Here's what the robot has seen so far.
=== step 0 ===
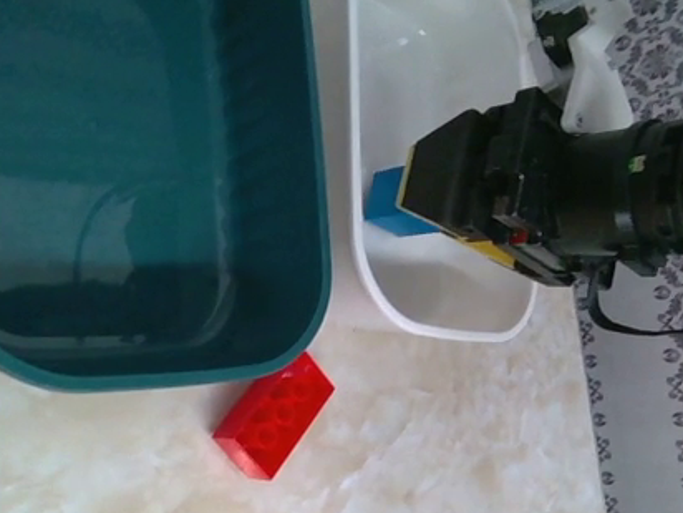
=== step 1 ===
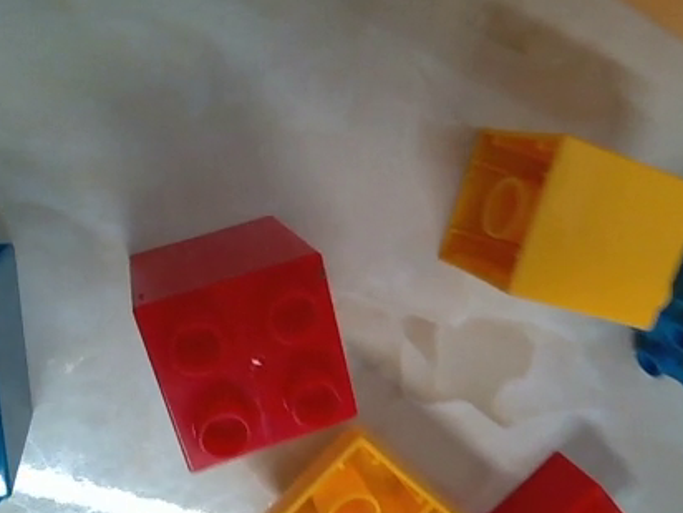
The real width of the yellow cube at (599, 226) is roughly 1.2 in.
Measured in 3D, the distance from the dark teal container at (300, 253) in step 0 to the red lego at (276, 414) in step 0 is 3.2 in.
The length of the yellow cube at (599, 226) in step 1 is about 1.9 in.
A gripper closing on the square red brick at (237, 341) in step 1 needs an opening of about 1.2 in.
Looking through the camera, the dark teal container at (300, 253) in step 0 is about 12.1 in away.
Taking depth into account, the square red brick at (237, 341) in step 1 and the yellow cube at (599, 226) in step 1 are 3.0 in apart.
